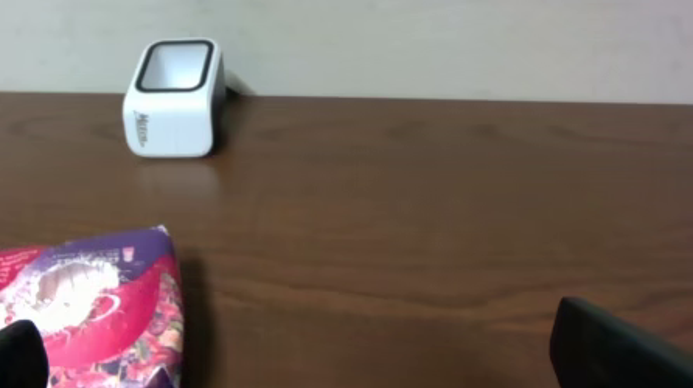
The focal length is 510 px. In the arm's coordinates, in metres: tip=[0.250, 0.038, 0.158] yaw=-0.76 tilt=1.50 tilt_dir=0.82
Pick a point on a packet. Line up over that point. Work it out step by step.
Packet: pixel (90, 287)
Where the gripper would land: below the picture
Offset right in the picture: about -0.108 m
Offset up in the picture: about 0.135 m
Picture right, in the arm's axes = (cos(yaw), sin(yaw)) = (cos(-0.76), sin(-0.76)) = (0.725, -0.689)
Picture up, in the arm's axes = (-sin(yaw), cos(yaw)) = (0.689, 0.725)
Move = offset right * picture right + offset up * picture up = -0.108 * (0.725, -0.689) + 0.135 * (0.689, 0.725) = (0.015, 0.172) m
Goal = tip + move = (0.250, 0.038) + (0.015, 0.172) = (0.265, 0.210) m
Length of the move = sqrt(0.015^2 + 0.172^2) = 0.173 m
Lined up before moving (within 0.02 m)? 0.173 >= 0.02, so no
